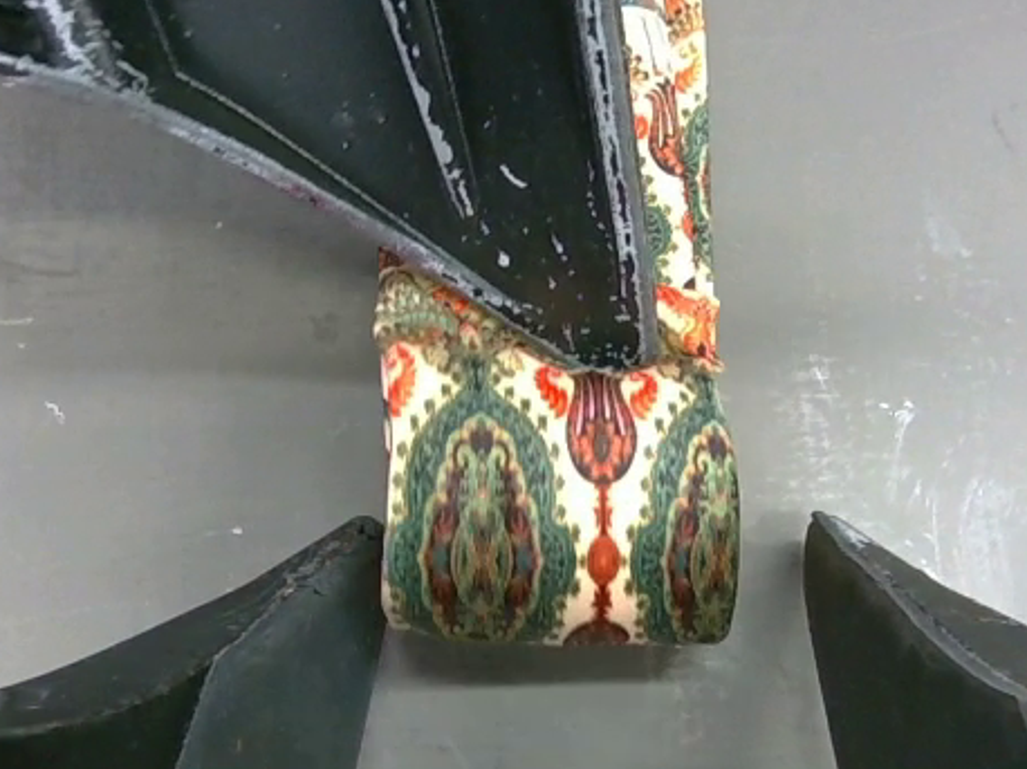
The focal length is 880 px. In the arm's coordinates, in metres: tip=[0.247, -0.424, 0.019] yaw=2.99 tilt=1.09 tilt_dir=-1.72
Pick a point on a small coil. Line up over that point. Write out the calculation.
Small coil: pixel (561, 505)
Going straight down, the gripper lands at: (593, 539)
Gap right in the image: about -0.004 m
Gap up in the image: about 0.002 m
Image right, in the arm's axes = (cos(yaw), sin(yaw)) = (cos(2.99), sin(2.99)) = (-0.989, 0.151)
Image up, in the arm's axes = (-sin(yaw), cos(yaw)) = (-0.151, -0.989)
Move = gap right * image right + gap up * image up = -0.004 * (-0.989, 0.151) + 0.002 * (-0.151, -0.989) = (0.004, -0.003) m
New position = tip + move = (0.247, -0.424) + (0.004, -0.003) = (0.251, -0.427) m
Distance to move = sqrt(0.004^2 + (-0.003)^2) = 0.005 m
Lined up before the move (within 0.02 m)? 0.005 < 0.02, so yes
